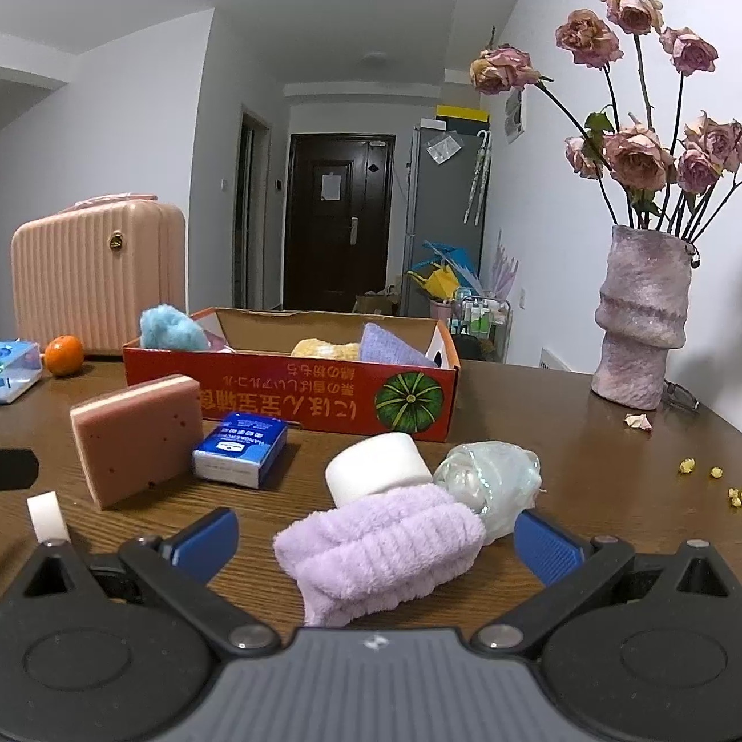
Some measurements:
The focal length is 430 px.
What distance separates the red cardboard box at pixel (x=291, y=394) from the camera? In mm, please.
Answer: 370mm.
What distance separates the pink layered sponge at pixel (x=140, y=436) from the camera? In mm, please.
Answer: 263mm.
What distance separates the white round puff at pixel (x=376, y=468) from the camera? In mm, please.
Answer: 232mm.
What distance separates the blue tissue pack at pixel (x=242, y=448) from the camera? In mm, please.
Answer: 294mm.
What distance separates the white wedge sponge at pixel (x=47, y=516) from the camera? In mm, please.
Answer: 186mm.
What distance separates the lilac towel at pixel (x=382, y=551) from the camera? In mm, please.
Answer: 187mm.
